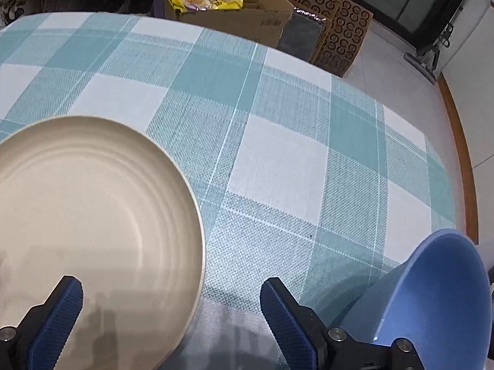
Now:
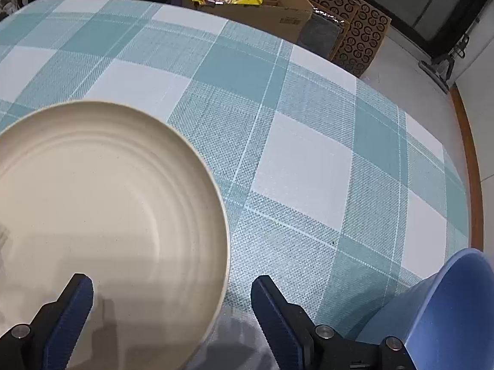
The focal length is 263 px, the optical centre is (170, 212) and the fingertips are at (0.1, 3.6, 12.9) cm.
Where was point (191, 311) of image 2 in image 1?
[173, 306]
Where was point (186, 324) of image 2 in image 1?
[169, 318]
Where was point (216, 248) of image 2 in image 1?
[193, 247]
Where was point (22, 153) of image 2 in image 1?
[12, 167]
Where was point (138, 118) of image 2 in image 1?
[118, 130]
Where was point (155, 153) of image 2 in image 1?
[135, 162]
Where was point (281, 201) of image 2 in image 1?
[257, 199]
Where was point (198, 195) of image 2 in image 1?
[175, 200]
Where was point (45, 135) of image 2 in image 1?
[33, 150]
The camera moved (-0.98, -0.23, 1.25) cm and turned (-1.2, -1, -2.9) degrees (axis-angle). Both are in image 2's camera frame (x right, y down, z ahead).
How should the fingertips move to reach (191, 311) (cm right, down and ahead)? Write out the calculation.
Same point in image 1: (173, 306)
Lens distortion: small
With the camera's turn undone = (173, 306) rotated by (1.2, 1, 2.9) degrees = (173, 300)
Disparity in x = 173 - 191 = -18 px
Pixels from centre = 173 - 170 = 3 px
Depth = (focal length * move right - pixels from centre * move ahead) / disparity = (263 * (-0.98) - 3 * 1.25) / (-18) = (-257.74 - 3.75) / (-18) = -261.49 / (-18) = 14.5 cm
Right of the camera ~ 1.2 cm
Down from the camera ~ 5.8 cm
From the fingertips = (right, down, depth) - fingertips = (1.2, 5.8, 14.5) - (0.1, 3.6, 12.9) = (1.1, 2.2, 1.6) cm
Between the fingers? no
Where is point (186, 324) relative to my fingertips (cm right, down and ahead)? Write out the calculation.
Same point in image 1: (169, 318)
Lens distortion: small
With the camera's turn undone = (169, 318) rotated by (1.2, 1, 2.9) degrees = (168, 312)
Disparity in x = 168 - 186 = -18 px
Pixels from centre = 168 - 170 = -2 px
Depth = (focal length * move right - pixels from centre * move ahead) / disparity = (263 * (-0.98) - (-2) * 1.25) / (-18) = (-257.74 - (-2.5)) / (-18) = -255.24 / (-18) = 14.2 cm
Right of the camera ~ 0.9 cm
Down from the camera ~ 6.5 cm
From the fingertips = (right, down, depth) - fingertips = (0.9, 6.5, 14.2) - (0.1, 3.6, 12.9) = (0.8, 2.9, 1.3) cm
Between the fingers? no
